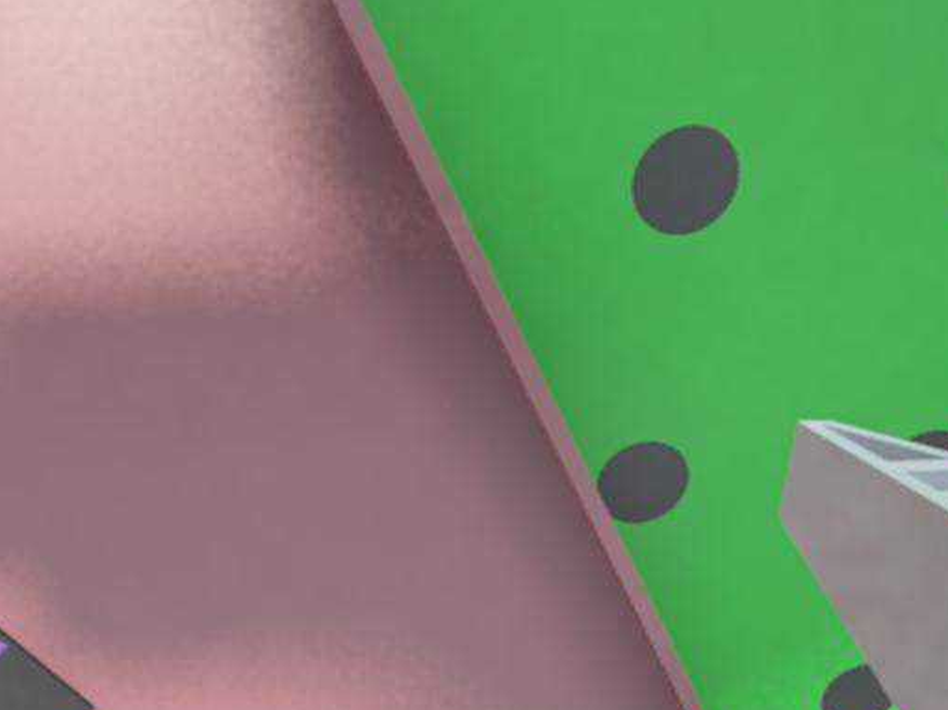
required vertical end effector shift to the spot at pixel x=91, y=169, wrist frame: up by 2.8 cm
the tray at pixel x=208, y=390 observed depth: 11.6 cm
fingers to the spot at pixel x=568, y=76 forward along the approach axis: 3.3 cm
delta to the spot at pixel x=620, y=21 (gripper frame): right by 3.2 cm, up by 4.4 cm, forward by 3.4 cm
the spot at pixel x=568, y=76 vertical displacement from end effector boresight, wrist camera: up by 3.8 cm
